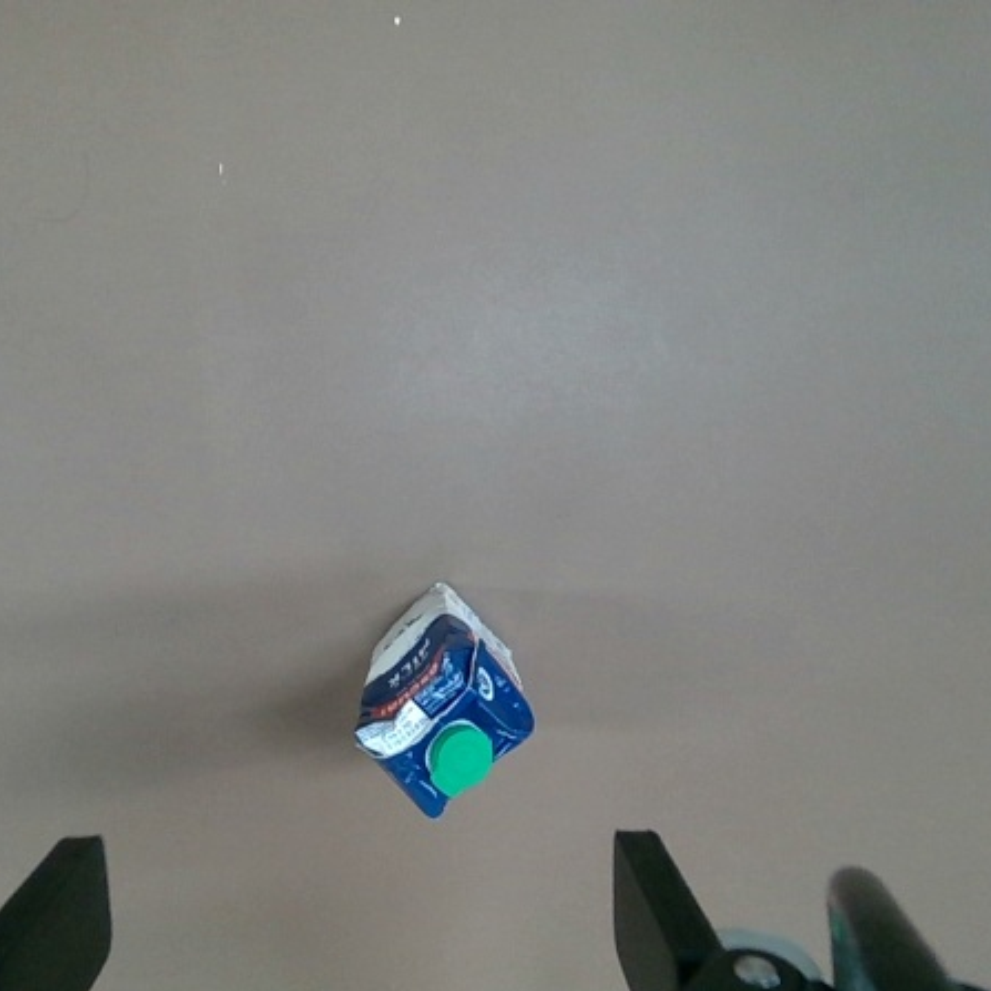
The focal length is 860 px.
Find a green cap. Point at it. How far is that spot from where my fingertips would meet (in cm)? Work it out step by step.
Where the fingertips would meet: pixel (361, 848), depth ≈ 16.4 cm
Green cap: pixel (460, 759), depth ≈ 42.9 cm
Forward = object depth - fingertip depth = 42.9 - 16.4 = 26.5 cm
Right of the fingertips ≈ 3.2 cm
Down from the fingertips ≈ 5.2 cm
Total distance = sqrt(forward^2 + right^2 + down^2) = sqrt(26.5^2 + 3.2^2 + 5.2^2) = 27.2 cm
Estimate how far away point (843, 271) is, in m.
0.60
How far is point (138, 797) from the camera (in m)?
0.64
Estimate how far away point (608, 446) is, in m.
0.62
